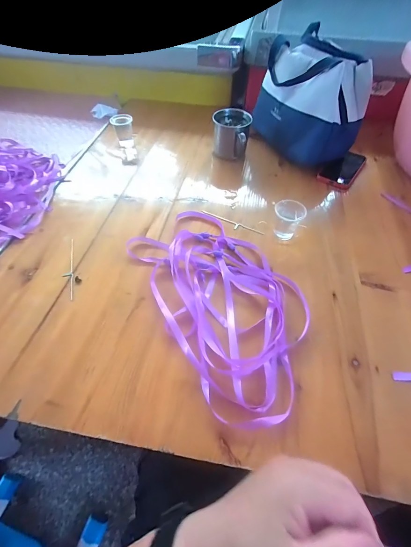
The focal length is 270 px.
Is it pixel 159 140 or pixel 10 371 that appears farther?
pixel 159 140

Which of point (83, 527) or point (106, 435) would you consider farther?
point (83, 527)

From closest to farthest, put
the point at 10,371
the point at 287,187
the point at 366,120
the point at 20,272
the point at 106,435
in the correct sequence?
the point at 106,435, the point at 10,371, the point at 20,272, the point at 287,187, the point at 366,120

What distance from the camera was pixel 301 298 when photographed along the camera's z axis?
38.6 centimetres

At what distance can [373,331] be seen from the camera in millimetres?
363

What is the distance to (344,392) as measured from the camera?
1.043 feet

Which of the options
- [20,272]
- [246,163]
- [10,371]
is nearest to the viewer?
[10,371]

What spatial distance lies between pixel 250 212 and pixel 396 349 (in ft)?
1.025

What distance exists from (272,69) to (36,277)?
2.037 ft

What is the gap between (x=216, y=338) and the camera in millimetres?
348

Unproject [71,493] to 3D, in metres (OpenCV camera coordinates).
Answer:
(-0.423, 0.695, 0.840)

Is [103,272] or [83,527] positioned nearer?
[103,272]

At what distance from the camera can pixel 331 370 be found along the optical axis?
333mm

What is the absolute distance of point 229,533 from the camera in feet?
0.555

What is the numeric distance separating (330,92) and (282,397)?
53.2cm

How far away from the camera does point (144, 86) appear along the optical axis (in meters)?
0.846

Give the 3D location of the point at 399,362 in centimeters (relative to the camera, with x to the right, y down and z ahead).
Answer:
(24.4, 11.2, 33.6)

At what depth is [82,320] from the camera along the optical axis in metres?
0.366

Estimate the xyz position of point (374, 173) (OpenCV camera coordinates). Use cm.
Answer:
(36.9, -21.8, 58.2)

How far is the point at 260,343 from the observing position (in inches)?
13.53

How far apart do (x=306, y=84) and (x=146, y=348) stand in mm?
572

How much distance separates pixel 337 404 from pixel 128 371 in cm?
25.1

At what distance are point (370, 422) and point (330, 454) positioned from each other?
0.062 metres
